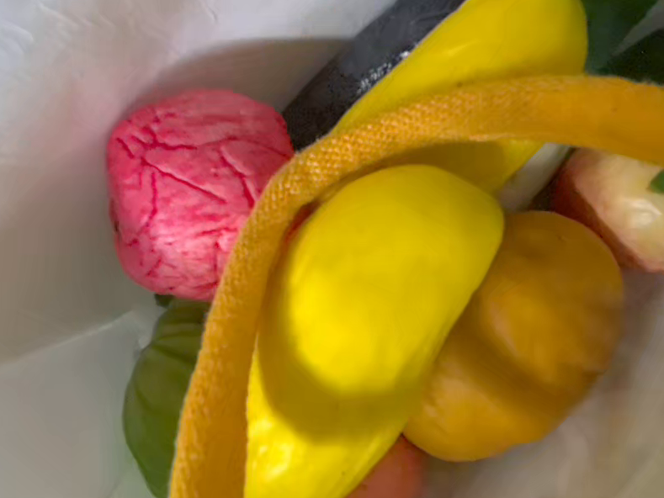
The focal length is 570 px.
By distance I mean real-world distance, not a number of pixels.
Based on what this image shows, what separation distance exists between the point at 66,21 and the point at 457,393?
140mm

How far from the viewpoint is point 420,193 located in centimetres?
15.3

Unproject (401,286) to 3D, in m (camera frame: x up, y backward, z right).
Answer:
(-0.009, -0.149, 0.017)

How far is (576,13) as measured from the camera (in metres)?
0.158

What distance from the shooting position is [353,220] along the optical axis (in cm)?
15.0

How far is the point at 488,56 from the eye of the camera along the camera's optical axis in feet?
0.494

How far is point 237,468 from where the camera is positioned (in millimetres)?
128

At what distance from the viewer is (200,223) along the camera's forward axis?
0.537 feet

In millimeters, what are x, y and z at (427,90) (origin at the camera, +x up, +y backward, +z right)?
(40, -155, 25)

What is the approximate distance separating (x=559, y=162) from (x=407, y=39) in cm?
6.1

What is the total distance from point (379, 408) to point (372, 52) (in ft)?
0.352

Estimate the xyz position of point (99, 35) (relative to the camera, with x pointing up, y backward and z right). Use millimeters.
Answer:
(51, -140, -60)

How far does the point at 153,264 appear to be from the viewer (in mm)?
170

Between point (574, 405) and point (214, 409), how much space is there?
0.115m

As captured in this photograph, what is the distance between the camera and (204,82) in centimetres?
18.1

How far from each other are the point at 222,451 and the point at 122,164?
8.6 centimetres

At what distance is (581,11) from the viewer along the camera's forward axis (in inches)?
6.29
